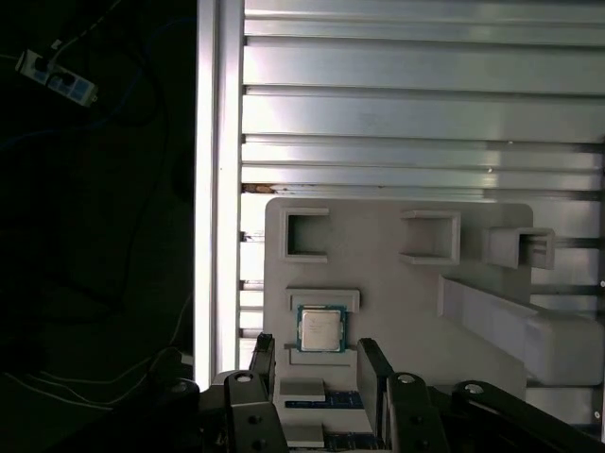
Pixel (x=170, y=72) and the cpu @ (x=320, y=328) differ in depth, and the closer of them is the cpu @ (x=320, y=328).
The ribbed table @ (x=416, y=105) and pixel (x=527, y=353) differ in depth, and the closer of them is pixel (x=527, y=353).
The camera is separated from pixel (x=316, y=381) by 30.3 centimeters.
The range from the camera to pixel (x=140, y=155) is 115.1 centimeters.
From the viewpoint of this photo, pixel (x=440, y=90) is 30.6 centimeters away.
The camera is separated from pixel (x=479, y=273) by 30.6 centimeters.
